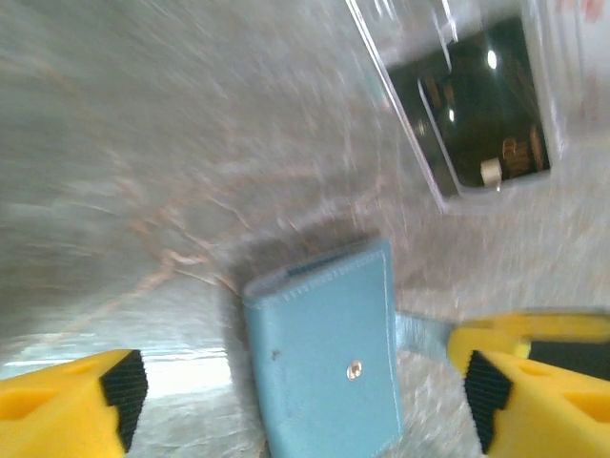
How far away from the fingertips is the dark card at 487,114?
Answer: 14.7 cm
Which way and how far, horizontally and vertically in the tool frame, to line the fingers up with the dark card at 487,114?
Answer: 8.4 cm right, then 4.5 cm up
